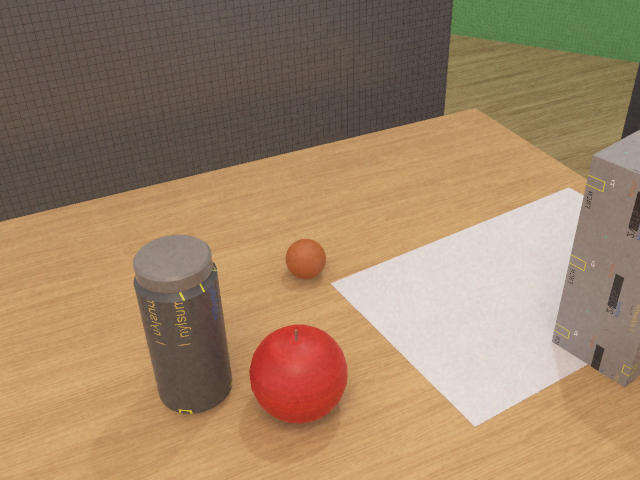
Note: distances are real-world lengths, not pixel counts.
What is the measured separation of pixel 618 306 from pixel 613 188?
0.105 m

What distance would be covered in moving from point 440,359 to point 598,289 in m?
0.151

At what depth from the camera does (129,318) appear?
710mm

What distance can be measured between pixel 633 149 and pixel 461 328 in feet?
0.755

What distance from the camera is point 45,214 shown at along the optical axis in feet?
2.863

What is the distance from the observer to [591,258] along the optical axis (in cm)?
59.0

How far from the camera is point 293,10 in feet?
3.238

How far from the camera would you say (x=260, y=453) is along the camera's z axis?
1.872 feet

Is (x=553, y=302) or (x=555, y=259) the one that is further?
(x=555, y=259)

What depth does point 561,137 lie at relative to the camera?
275.0 cm

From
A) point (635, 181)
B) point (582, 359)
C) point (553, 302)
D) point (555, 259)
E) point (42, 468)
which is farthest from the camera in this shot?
point (555, 259)

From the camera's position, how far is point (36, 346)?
26.77 inches

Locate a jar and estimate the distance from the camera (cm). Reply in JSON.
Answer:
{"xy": [183, 322], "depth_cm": 54.1}

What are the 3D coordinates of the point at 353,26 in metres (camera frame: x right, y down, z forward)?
(0.049, -0.314, 1.039)

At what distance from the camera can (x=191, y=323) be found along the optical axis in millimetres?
544

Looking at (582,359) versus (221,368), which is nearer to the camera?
(221,368)

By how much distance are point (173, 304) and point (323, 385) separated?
0.133 m

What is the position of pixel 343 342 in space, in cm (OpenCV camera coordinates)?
(2.2, 9.7, 67.3)
